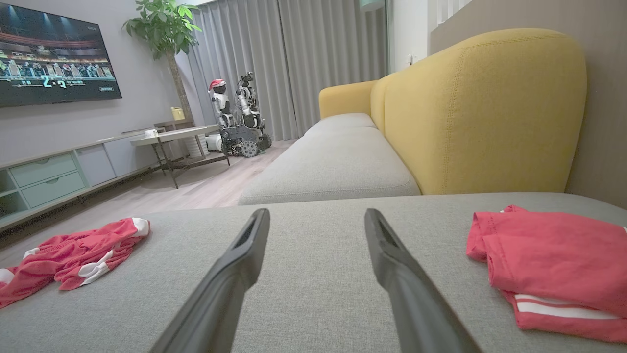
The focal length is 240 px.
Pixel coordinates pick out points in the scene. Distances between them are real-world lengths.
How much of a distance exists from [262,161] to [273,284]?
8.307 feet

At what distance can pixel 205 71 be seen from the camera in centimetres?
370.5

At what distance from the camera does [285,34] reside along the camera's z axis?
3347mm

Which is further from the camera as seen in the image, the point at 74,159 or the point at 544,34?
the point at 74,159

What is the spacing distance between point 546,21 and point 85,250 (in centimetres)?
114.8

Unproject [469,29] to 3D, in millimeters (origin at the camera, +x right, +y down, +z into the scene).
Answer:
(678, -728, 1027)

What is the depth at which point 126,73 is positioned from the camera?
2617 millimetres

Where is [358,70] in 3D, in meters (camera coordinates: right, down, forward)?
(0.616, -1.764, 3.377)

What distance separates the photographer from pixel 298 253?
1.111 ft

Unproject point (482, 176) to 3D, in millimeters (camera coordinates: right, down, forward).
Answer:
(396, -47, 563)

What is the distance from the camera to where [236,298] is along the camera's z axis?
0.075m

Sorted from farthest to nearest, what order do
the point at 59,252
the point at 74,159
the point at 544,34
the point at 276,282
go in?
1. the point at 74,159
2. the point at 544,34
3. the point at 59,252
4. the point at 276,282

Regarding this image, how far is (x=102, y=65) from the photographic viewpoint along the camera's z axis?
2.285 meters

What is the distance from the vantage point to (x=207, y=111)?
12.889ft

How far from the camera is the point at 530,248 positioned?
0.249m

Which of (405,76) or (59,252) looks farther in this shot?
(405,76)

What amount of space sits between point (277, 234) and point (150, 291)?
190mm

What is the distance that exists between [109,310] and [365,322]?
31.4 cm

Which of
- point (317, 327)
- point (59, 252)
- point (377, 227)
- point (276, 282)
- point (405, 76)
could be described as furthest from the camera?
point (405, 76)

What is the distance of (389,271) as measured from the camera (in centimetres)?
8.0

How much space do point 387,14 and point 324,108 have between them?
1.489m

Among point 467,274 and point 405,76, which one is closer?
point 467,274

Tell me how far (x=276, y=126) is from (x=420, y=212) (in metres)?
3.705
